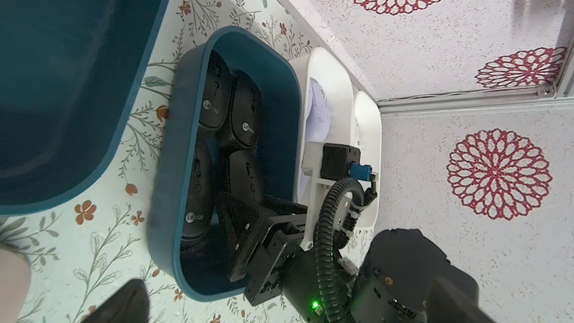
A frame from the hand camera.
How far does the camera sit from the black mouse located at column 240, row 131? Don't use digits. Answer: Three hundred fifty-one millimetres.
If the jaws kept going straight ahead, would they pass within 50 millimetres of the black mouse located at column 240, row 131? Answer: No.
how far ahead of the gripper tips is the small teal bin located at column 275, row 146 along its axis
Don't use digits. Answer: Two hundred eighty millimetres.
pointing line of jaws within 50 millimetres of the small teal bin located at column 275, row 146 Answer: No.
